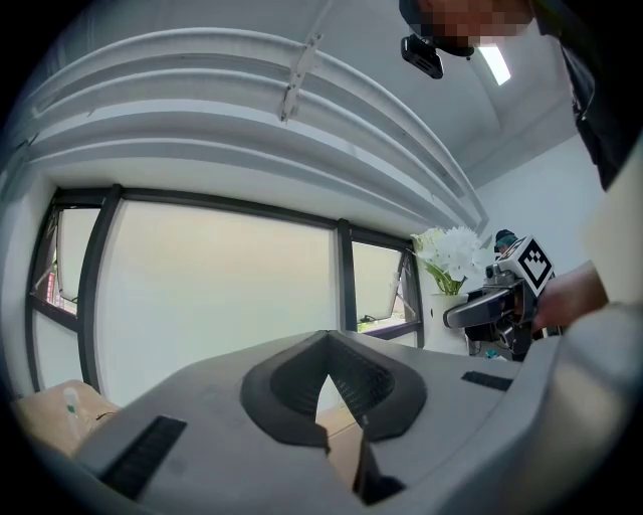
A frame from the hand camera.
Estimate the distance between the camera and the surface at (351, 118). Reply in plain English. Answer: Around 58.6cm.
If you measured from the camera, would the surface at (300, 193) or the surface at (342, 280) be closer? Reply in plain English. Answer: Closer: the surface at (300, 193)
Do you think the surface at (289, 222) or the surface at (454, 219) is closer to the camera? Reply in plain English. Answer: The surface at (289, 222), it seems.
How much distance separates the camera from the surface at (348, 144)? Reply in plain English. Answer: Roughly 75.4cm.
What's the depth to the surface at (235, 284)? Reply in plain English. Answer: 77.5cm.
